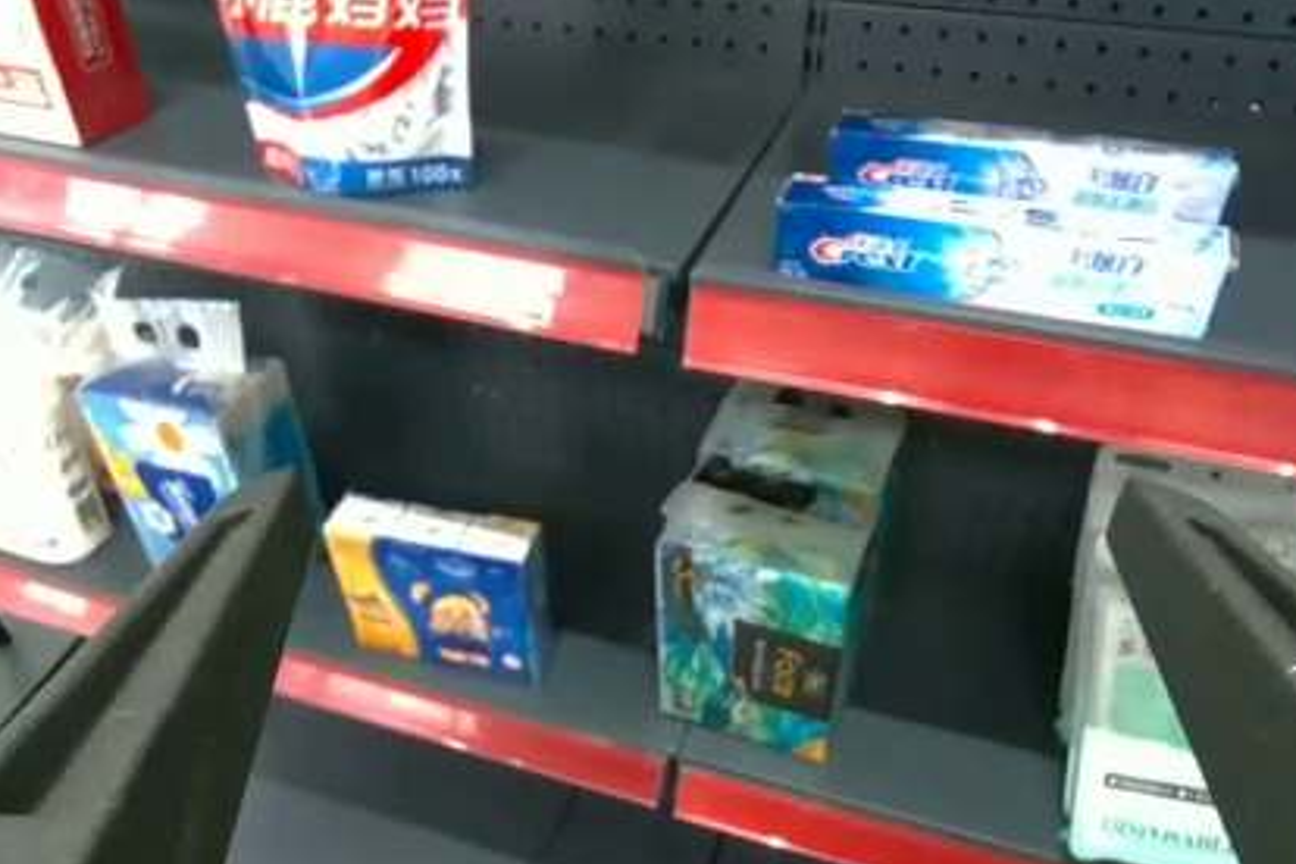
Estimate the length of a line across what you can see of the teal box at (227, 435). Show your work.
True size: about 14.7 cm
Edges: (114, 471), (297, 414)
Apparent size = sqrt((297 - 114)^2 + (471 - 414)^2) = 192 px
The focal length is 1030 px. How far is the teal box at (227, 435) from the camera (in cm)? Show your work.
Distance from the camera = focal length * true size / apparent size = 1030 * 14.7 / 192 = 78.9 cm
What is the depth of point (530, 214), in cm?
53.5
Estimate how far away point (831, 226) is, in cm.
47.9
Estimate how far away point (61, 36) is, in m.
0.569
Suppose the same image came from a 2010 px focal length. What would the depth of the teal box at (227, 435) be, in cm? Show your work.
Distance from the camera = focal length * true size / apparent size = 2010 * 14.7 / 192 = 153.9 cm
